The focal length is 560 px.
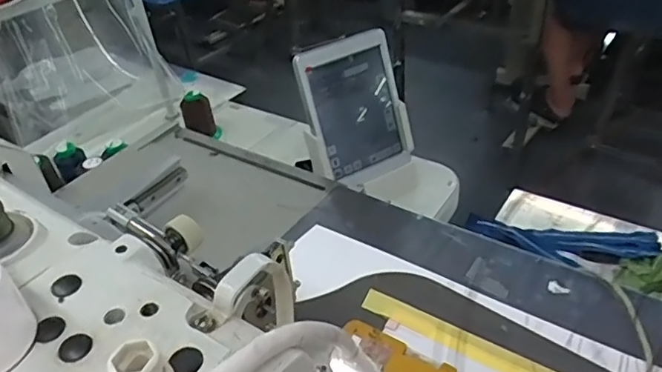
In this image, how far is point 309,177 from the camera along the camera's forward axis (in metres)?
0.754

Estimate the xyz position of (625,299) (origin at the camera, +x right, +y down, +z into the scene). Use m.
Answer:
(0.281, 0.109, 0.532)

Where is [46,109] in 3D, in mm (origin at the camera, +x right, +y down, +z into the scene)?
(-553, -149, 1083)

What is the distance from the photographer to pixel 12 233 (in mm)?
270

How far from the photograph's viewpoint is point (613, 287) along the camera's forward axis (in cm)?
54.3

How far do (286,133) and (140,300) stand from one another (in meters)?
0.864

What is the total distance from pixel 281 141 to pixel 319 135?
27.4cm

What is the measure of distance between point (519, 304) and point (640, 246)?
520 mm

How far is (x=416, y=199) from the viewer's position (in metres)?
0.881

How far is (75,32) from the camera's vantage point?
3.342 feet

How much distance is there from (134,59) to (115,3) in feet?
0.361

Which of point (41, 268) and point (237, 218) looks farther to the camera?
point (237, 218)

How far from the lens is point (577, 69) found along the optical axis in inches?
86.24

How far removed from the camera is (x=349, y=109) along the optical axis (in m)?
0.815

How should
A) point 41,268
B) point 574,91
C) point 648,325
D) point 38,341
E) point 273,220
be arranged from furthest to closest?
1. point 574,91
2. point 273,220
3. point 648,325
4. point 41,268
5. point 38,341

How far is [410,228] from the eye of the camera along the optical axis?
0.635 metres

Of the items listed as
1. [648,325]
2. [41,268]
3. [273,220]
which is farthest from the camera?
[273,220]

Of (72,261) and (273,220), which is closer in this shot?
(72,261)

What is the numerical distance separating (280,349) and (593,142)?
2.199 m

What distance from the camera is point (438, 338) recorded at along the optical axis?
1.686 feet

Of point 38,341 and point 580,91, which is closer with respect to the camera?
point 38,341

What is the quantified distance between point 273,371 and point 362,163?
0.658 m

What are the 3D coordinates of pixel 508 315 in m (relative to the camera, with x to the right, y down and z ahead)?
(0.167, 0.123, 0.528)
